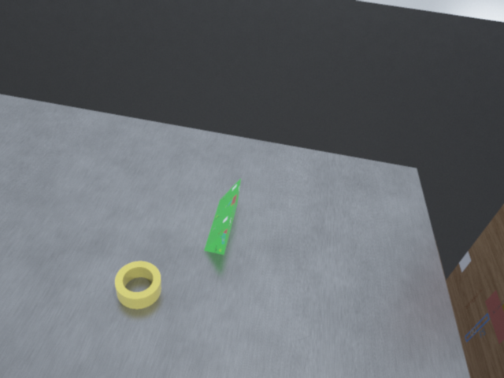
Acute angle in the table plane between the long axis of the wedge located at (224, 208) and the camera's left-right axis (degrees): 81 deg
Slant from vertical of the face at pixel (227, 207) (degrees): 29 deg
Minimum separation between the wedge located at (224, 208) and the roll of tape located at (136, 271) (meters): 0.066 metres
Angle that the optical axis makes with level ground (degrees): 42 deg
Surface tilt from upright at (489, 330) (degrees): 0 deg
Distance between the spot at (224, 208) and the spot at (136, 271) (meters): 0.135 metres
